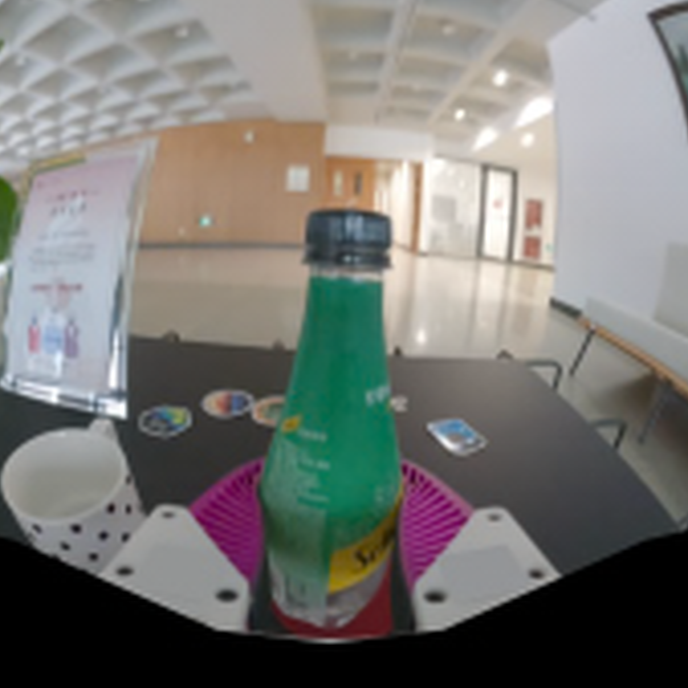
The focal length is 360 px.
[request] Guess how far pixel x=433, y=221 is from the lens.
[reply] 271.6 inches
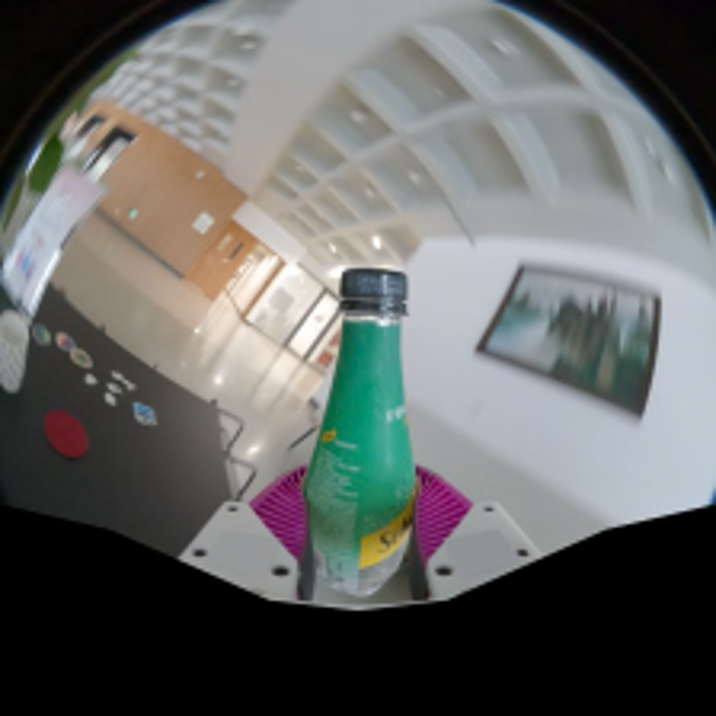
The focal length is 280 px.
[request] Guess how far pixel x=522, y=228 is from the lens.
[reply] 97.6 inches
